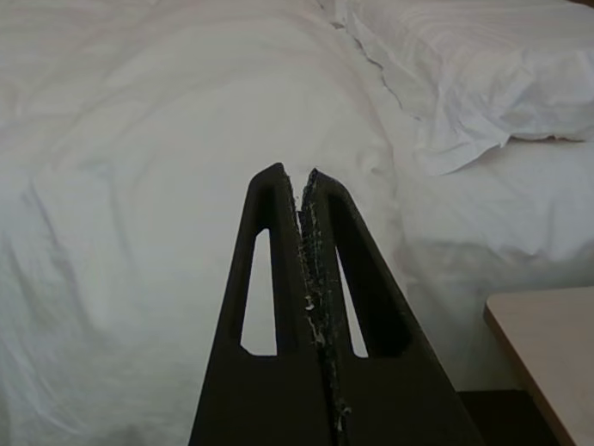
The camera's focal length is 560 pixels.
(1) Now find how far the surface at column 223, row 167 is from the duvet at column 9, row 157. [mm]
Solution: About 263 millimeters
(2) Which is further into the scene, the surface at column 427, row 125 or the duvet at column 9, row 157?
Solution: The surface at column 427, row 125
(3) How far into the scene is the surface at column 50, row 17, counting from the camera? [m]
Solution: About 1.303 meters
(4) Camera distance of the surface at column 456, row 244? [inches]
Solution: About 23.9 inches
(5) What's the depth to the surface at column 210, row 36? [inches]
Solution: About 33.4 inches
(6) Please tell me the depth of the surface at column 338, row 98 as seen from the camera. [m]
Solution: About 0.627 meters
